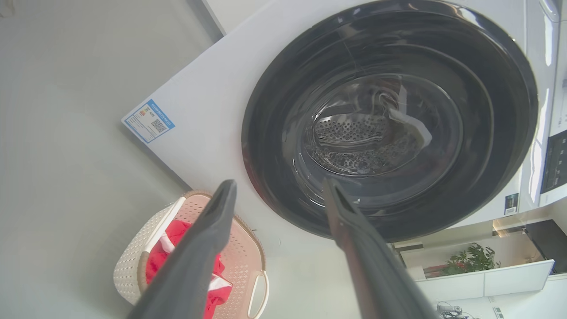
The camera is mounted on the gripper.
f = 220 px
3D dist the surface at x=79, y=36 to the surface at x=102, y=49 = 2.0in
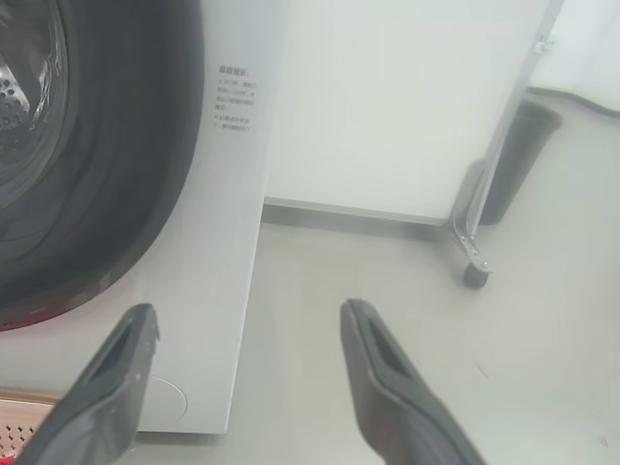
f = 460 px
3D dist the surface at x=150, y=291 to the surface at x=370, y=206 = 27.8in
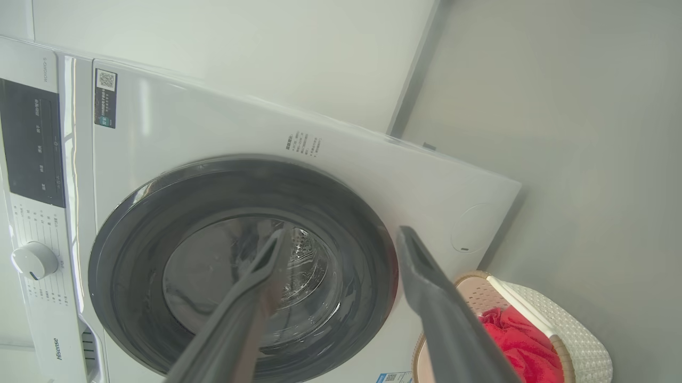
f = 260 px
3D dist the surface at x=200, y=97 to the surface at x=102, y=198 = 7.6in
